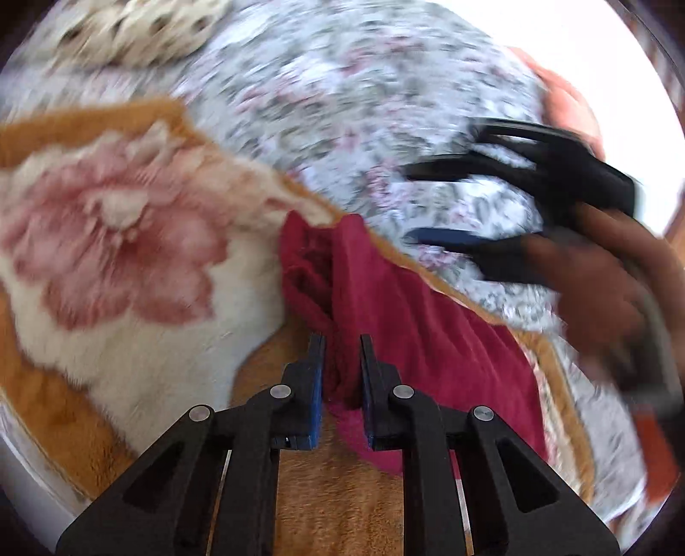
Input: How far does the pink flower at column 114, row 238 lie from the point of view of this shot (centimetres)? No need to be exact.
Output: About 15 cm.
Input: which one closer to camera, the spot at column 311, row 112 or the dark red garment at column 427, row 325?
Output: The dark red garment at column 427, row 325.
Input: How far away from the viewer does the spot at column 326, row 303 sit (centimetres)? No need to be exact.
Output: About 20 cm.
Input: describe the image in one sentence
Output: A gripper's jaws are at a folded dark red cloth lying on a brown and cream floral blanket over a flowered sheet, with a hand holding another black gripper on the right.
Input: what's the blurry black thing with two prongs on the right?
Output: a hand-held gripper
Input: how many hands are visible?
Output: There is one hand visible.
